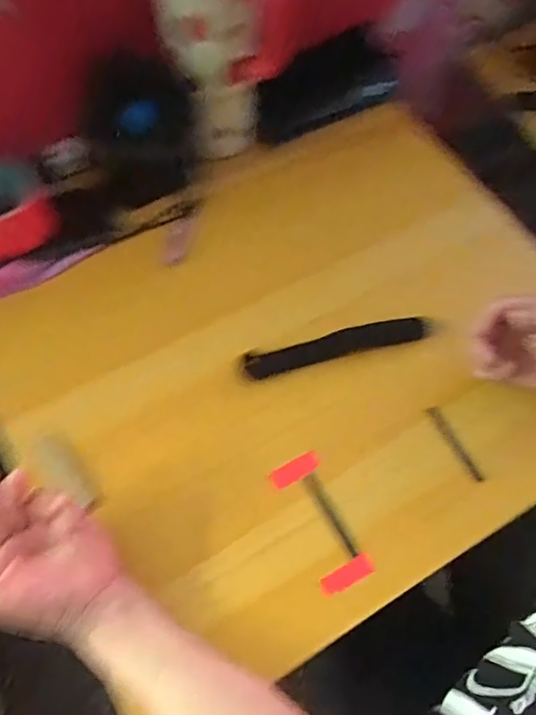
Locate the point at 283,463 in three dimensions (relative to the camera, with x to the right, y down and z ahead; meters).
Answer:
(0.015, 0.102, 0.480)

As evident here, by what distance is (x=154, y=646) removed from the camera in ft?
1.237

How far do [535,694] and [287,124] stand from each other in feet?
2.469

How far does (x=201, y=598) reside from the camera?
412 mm

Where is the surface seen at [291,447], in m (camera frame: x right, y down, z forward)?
(0.023, 0.088, 0.488)

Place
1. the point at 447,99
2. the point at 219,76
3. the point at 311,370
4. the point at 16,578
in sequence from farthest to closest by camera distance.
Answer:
1. the point at 447,99
2. the point at 219,76
3. the point at 311,370
4. the point at 16,578

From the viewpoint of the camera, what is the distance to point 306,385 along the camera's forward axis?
51.5cm

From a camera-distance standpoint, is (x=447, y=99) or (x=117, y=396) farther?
(x=447, y=99)

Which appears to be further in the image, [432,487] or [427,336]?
[427,336]

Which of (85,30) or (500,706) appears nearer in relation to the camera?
(500,706)

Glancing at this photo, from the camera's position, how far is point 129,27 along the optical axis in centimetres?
56.7

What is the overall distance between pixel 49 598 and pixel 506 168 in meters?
1.184

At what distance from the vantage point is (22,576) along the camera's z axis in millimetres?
369

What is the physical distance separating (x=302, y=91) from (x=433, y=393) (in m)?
0.465

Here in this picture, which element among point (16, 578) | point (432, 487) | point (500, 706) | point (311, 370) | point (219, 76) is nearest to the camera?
point (500, 706)

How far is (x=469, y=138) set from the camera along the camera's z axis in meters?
1.057

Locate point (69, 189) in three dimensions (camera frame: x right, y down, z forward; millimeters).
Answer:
(-226, -188, 631)

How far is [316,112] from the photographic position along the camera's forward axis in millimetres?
770

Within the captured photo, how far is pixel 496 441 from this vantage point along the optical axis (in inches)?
19.03

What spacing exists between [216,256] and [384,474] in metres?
0.307

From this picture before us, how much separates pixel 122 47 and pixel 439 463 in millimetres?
539

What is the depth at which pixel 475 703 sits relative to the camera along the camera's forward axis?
0.943 feet

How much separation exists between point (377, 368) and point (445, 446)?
4.05 inches
